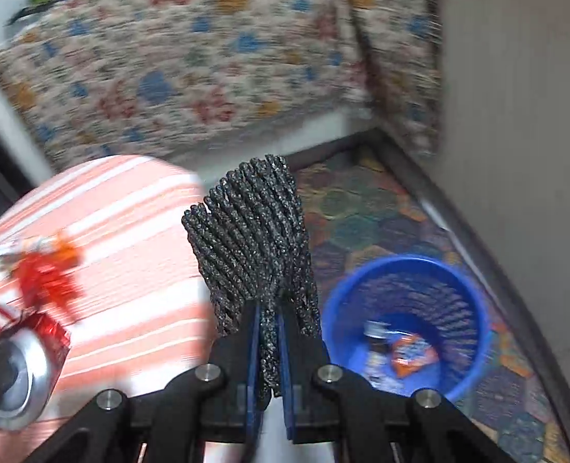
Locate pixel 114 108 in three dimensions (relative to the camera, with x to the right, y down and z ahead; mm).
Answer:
(-449, -323, 706)

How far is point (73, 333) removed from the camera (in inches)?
10.35

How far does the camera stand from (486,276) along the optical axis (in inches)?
25.53

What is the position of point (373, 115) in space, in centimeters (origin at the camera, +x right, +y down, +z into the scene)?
(26.0, -33.5, 85.5)

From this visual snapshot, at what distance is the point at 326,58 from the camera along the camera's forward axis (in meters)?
0.78

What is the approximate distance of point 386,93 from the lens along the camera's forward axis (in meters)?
0.73

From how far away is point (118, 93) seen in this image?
2.235 feet

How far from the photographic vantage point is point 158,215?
0.36 meters

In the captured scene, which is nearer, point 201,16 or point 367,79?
point 201,16

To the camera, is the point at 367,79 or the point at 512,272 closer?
the point at 512,272

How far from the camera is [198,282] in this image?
28.3 cm

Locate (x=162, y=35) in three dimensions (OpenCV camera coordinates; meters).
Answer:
(-0.288, -0.469, 0.614)

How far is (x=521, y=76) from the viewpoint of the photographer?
1.143 feet

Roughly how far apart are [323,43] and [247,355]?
33.81 inches

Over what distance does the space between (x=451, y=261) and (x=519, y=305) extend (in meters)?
0.23

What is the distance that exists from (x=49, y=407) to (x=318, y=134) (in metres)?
0.97

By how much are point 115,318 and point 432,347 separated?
0.56 meters

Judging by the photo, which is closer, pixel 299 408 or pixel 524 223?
pixel 299 408

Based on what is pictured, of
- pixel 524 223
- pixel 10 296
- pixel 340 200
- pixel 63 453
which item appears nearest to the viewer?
pixel 63 453

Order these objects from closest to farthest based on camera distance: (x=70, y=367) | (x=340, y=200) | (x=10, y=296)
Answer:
(x=70, y=367)
(x=10, y=296)
(x=340, y=200)

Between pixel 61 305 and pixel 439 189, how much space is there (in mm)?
837

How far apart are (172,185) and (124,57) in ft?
1.61

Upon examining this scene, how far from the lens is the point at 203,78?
2.396ft
